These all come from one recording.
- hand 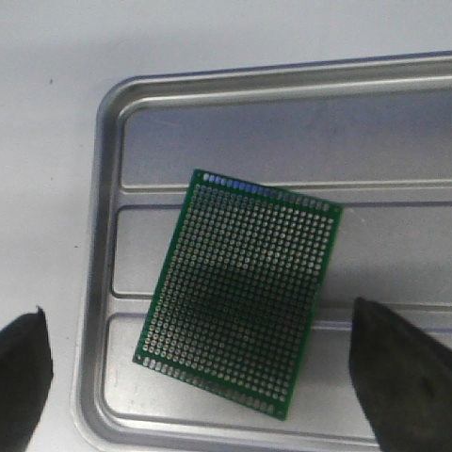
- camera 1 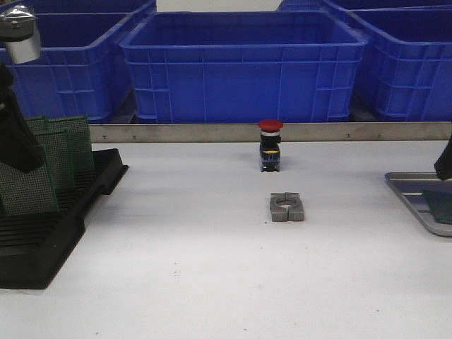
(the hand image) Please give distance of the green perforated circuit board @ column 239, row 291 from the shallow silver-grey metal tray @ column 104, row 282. approximately 5.6 cm
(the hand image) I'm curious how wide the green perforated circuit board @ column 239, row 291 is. approximately 6.1 cm
